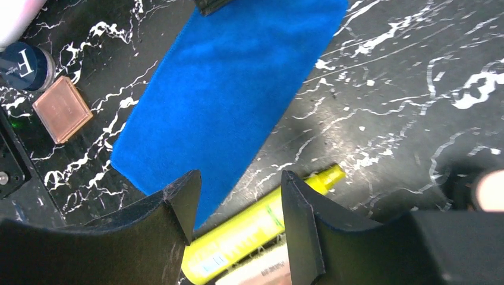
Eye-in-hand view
Operator: Which side edge of the frame is the rose-gold square compact farthest from: left or right?
Robot: right
Operator: Drag the rose-gold square compact horizontally toward the nearest side edge of the frame. Which of its sides is at the front, right or left?
Robot: left
